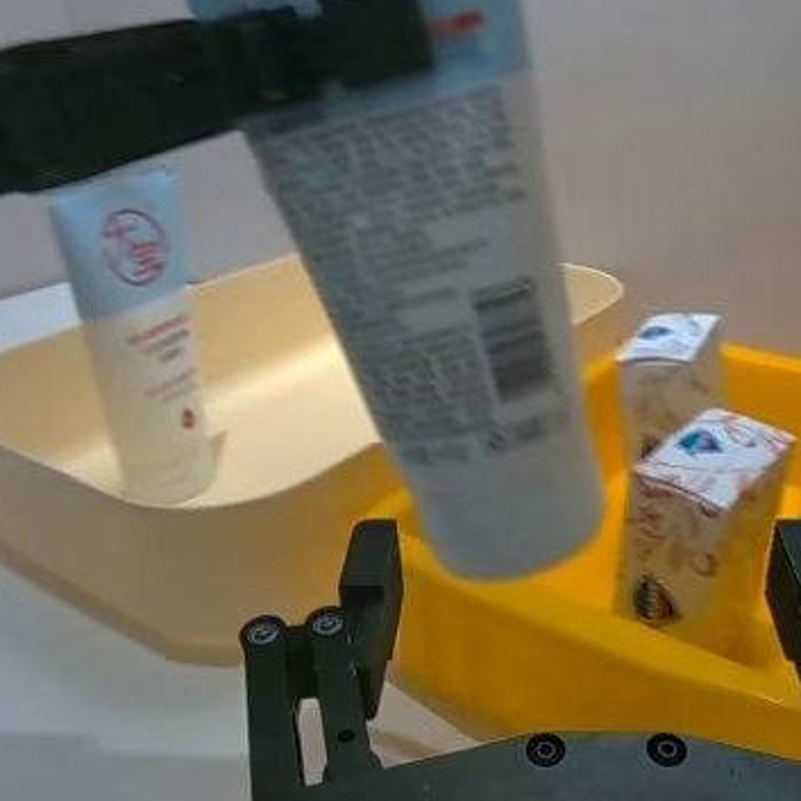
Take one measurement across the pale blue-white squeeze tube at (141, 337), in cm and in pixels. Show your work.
Physical size ≈ 5.0 cm
Opposite edges: (89, 351), (188, 326)
Size in pixels = sqrt((188 - 89)^2 + (351 - 326)^2) = 102 px
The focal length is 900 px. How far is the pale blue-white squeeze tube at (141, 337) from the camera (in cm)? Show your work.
Distance = focal length * physical size / size in pixels = 900 * 5.0 / 102 = 44.1 cm
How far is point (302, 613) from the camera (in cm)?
37.0
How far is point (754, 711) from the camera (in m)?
0.250
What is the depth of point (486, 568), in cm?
22.0
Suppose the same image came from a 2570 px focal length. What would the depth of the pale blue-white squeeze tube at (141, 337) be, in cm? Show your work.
Distance = focal length * physical size / size in pixels = 2570 * 5.0 / 102 = 126.0 cm
